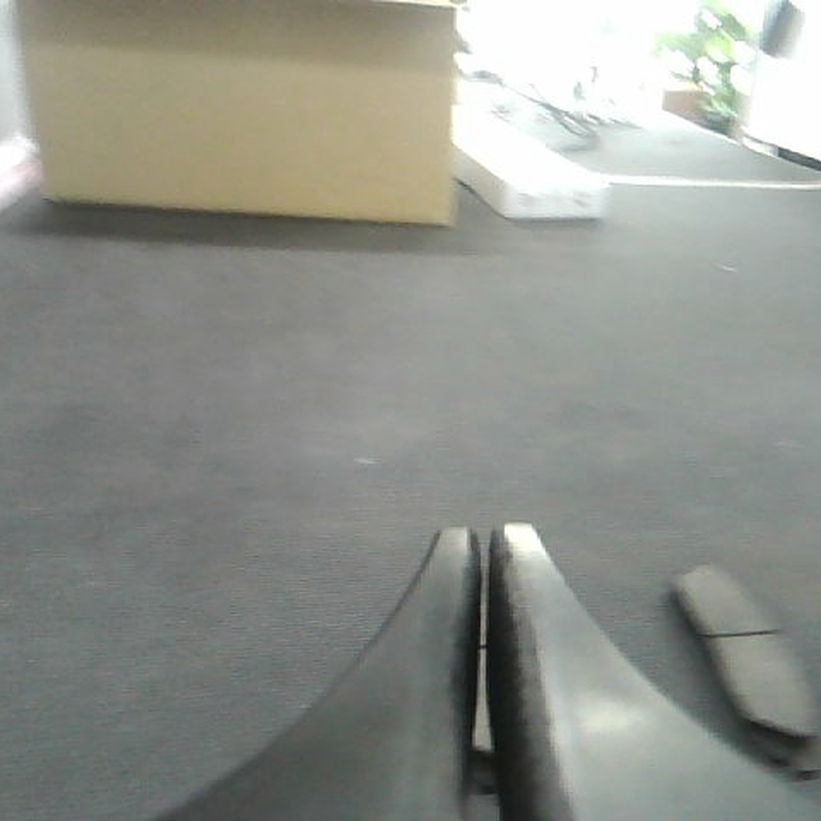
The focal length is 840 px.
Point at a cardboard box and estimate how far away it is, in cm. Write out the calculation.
Position in the image: (255, 106)
Edges: (33, 112), (450, 112)
Span in pixels = 450 − 33 = 417 px
Real span ≈ 44.2 cm
Depth = focal length × real span ÷ span in pixels = 840 × 44.2 ÷ 417 = 89.0 cm
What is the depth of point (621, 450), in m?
0.54
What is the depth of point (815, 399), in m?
0.64
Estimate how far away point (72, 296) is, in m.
0.72
